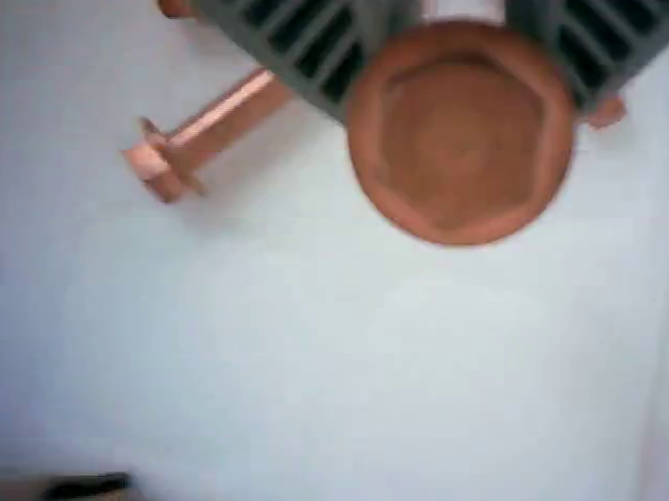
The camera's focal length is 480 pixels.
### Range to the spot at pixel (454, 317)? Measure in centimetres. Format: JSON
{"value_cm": 23.9}

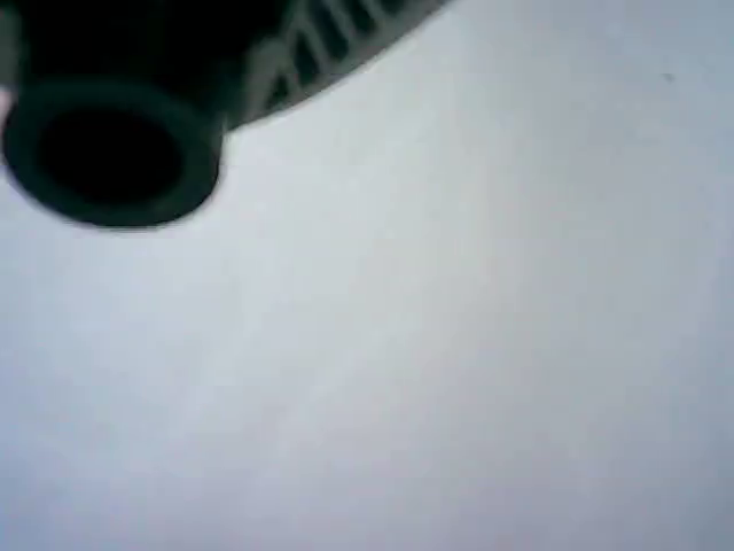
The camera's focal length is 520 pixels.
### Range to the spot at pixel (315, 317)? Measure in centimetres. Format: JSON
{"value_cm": 23.7}

